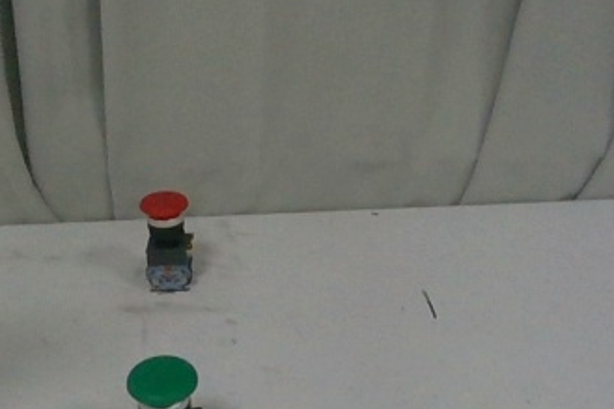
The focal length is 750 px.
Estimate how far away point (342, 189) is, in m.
0.701
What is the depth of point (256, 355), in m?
0.534
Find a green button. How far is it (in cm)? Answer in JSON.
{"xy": [163, 381], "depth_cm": 39.1}
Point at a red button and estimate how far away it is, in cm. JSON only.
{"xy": [167, 204], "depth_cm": 57.9}
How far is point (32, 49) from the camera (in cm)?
59.7
